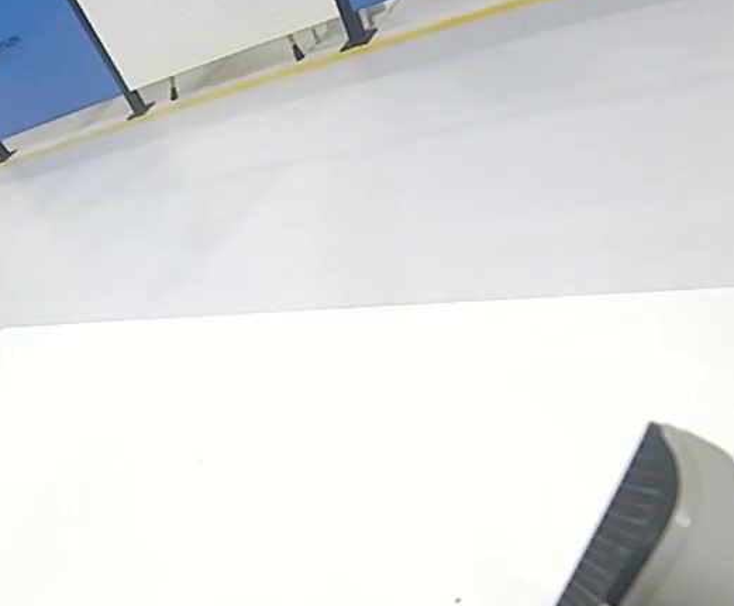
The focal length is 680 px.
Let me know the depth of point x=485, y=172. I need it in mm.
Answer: Roughly 2107 millimeters from the viewpoint.
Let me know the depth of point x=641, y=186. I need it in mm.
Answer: Roughly 1802 millimeters from the viewpoint.
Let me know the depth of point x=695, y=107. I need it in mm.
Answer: Roughly 1977 millimeters from the viewpoint.
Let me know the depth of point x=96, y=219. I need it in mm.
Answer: Roughly 3069 millimeters from the viewpoint.
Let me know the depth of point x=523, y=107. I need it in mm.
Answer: Roughly 2322 millimeters from the viewpoint.
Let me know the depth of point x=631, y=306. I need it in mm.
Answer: Roughly 525 millimeters from the viewpoint.
